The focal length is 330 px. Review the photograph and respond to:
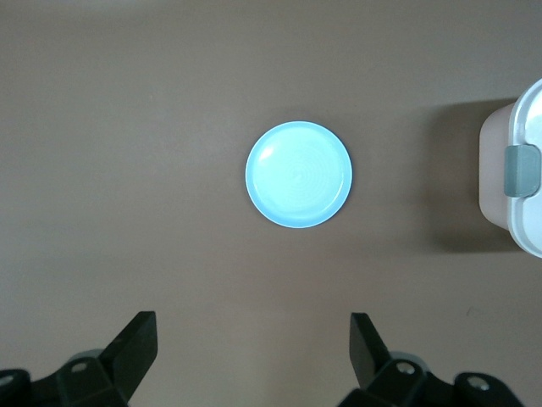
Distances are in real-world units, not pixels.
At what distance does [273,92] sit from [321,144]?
12.5cm

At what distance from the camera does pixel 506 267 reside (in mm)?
574

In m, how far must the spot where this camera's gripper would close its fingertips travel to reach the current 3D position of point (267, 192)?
0.441

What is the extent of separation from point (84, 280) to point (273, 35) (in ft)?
1.966

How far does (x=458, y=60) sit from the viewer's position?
540 mm

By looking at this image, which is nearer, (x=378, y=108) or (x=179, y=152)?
(x=378, y=108)

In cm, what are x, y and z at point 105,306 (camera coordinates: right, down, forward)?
(-34.5, 20.3, 66.8)

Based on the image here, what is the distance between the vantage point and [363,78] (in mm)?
559

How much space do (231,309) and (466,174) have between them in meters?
0.492

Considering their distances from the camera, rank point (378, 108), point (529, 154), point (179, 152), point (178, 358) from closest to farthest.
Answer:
point (529, 154) → point (378, 108) → point (179, 152) → point (178, 358)

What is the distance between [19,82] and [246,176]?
47.9cm

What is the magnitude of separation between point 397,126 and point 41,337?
831 millimetres

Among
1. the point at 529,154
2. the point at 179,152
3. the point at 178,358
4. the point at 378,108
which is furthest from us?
the point at 178,358

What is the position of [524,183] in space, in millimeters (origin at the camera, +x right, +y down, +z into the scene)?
(312, -29, 405)

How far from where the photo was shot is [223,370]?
65.8 centimetres

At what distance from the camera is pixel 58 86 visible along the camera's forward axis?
2.027 ft

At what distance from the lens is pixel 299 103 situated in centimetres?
57.6

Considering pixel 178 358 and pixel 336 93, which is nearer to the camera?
pixel 336 93

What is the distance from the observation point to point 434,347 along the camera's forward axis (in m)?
0.607

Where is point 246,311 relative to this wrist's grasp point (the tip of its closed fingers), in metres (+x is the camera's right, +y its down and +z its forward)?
(-0.042, 0.140, 0.472)

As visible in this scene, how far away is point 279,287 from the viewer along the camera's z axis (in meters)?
0.623

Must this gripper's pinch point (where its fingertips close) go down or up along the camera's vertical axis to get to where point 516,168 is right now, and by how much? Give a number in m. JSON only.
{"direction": "up", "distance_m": 0.111}

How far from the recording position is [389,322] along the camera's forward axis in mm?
610

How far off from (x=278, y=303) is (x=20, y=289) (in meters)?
0.543

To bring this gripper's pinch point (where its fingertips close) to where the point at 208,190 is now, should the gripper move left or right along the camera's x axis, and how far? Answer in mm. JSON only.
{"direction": "left", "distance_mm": 111}

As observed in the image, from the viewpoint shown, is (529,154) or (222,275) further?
(222,275)

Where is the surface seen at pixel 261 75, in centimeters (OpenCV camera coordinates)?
(-2.2, -23.1, 57.7)
